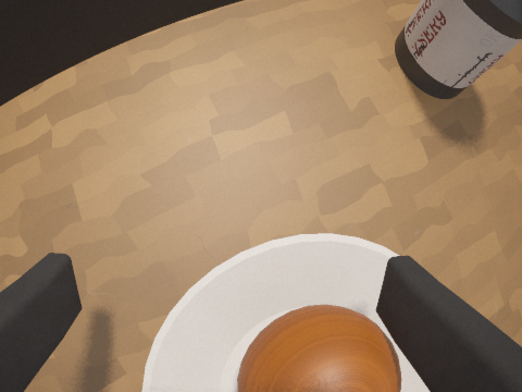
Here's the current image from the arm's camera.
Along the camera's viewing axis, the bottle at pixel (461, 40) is thirteen centimetres out.
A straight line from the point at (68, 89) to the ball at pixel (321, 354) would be eighteen centimetres long.
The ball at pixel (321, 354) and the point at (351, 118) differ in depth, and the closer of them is the ball at pixel (321, 354).
